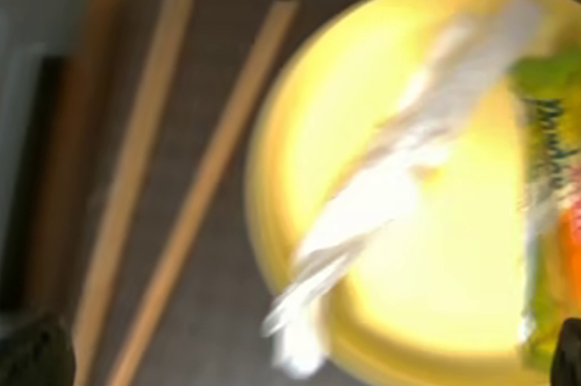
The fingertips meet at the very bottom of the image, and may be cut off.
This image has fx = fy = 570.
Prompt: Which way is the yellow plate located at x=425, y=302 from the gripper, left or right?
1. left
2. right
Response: 2

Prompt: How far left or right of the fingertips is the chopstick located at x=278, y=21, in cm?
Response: Left by 1.6 cm.

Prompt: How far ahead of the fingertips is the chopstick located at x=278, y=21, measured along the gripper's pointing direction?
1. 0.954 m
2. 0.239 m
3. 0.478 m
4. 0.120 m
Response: 2

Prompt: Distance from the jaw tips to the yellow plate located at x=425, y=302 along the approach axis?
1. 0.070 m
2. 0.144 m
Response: 2

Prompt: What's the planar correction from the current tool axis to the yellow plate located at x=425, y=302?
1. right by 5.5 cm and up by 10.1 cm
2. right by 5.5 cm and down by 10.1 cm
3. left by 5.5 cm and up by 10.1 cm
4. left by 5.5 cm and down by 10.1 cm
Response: 2

